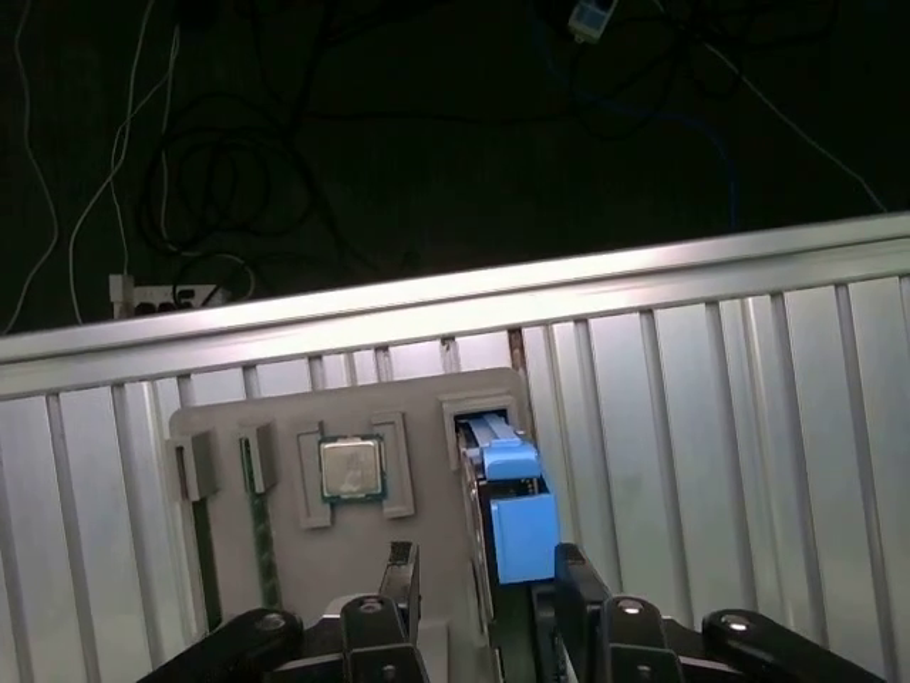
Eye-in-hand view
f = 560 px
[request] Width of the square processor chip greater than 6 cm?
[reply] no
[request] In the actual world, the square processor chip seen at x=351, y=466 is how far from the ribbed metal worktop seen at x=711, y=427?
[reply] 21.4 cm
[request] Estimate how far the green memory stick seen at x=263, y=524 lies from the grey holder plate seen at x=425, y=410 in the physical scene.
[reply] 11.1 cm
